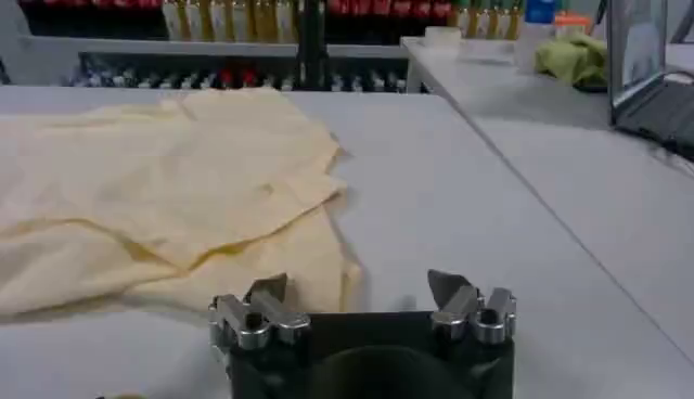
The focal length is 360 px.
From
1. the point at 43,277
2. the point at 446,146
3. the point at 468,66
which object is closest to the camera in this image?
the point at 43,277

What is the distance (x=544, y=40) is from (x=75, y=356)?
942 millimetres

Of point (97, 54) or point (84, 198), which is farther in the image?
point (97, 54)

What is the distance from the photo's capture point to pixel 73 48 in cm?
117.3

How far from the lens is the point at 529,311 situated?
230 mm

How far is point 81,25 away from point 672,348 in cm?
160.8

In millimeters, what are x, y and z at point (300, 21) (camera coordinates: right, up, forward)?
(-161, 592, 1142)

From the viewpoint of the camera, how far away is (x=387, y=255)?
0.27m

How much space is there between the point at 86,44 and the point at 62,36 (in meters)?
0.07

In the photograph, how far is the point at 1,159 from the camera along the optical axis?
1.181ft

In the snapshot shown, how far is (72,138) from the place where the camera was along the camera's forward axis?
40.8cm

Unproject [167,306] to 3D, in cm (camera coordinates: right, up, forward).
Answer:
(-11.3, -6.1, 22.0)

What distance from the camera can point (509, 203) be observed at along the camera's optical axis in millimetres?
337

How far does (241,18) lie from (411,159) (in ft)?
3.52

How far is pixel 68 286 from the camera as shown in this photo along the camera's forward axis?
217 mm

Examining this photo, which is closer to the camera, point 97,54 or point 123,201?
point 123,201

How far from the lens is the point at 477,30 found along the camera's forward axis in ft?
4.21

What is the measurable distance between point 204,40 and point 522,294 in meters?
1.31

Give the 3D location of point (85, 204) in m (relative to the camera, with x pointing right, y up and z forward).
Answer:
(-0.226, 0.002, 0.302)

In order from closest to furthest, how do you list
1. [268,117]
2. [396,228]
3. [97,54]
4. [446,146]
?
[396,228], [446,146], [268,117], [97,54]

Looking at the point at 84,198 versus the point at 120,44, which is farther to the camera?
the point at 120,44

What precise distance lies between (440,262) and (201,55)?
1.47 m

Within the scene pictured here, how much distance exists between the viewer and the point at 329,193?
1.087 ft
